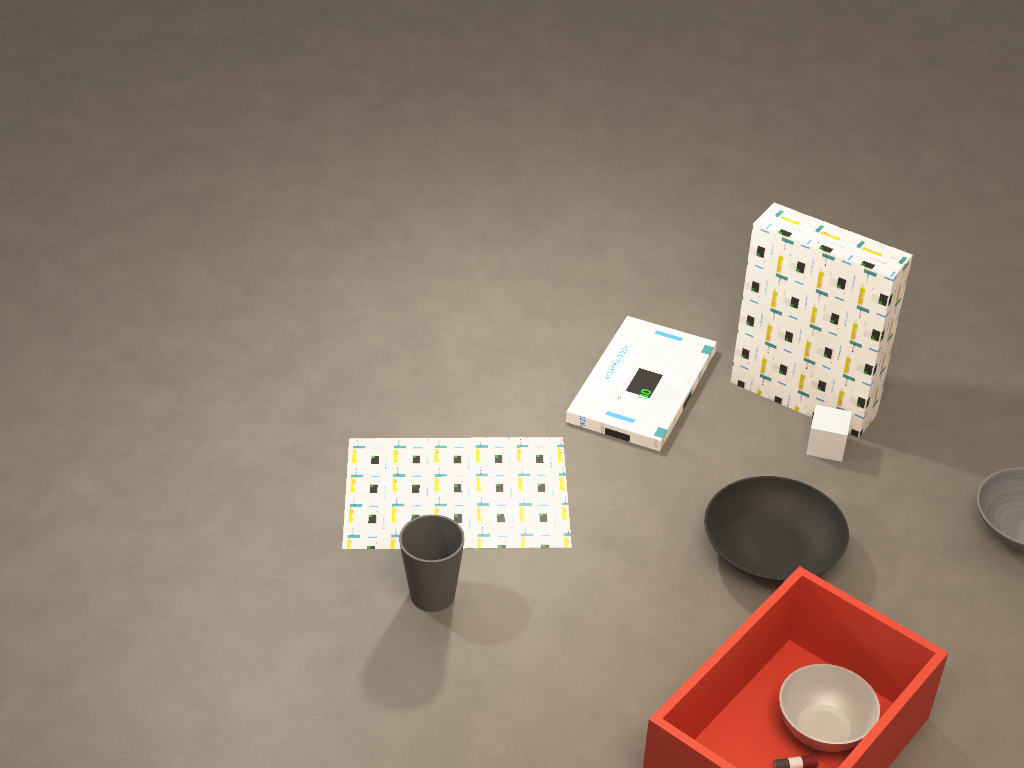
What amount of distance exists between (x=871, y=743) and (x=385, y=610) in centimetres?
62.3

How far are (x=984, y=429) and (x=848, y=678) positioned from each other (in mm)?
555

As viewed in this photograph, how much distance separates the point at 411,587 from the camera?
6.730 feet

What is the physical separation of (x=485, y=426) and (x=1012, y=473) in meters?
0.72

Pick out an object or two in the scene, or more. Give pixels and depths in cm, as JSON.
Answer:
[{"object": "box", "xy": [641, 383], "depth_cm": 237.3}, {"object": "block", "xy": [828, 433], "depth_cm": 226.5}]

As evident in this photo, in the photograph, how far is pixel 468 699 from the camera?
196.8 centimetres

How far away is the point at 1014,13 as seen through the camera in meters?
3.27

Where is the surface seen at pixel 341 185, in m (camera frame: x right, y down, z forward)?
(-0.284, -0.331, 2.769)

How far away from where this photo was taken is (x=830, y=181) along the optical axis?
9.217ft

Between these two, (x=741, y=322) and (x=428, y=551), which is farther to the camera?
(x=741, y=322)

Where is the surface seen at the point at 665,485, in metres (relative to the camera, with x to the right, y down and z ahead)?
(0.208, 0.137, 2.248)

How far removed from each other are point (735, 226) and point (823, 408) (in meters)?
0.50

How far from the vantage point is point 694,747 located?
177.6 centimetres

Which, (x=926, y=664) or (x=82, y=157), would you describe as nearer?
(x=926, y=664)

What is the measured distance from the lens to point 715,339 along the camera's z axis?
2485 millimetres

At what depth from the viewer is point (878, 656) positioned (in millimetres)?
1950

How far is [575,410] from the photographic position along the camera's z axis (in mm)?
2326

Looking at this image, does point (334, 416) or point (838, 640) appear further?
point (334, 416)
